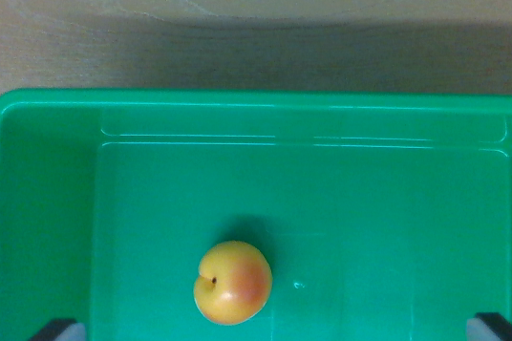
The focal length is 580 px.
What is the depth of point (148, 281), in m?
0.487
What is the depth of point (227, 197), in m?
0.490
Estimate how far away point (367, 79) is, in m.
0.498
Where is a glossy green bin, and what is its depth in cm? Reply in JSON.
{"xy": [404, 216], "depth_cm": 48.8}
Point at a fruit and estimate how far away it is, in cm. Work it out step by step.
Position in the image: (232, 287)
Opposite edges: (199, 275), (269, 292)
Size in the image = √((269 - 199)² + (292 - 275)²) = 72 px
Physical size ≈ 5.5 cm
Depth = focal length · physical size / size in the image = 580 · 5.5 / 72 = 44.3 cm
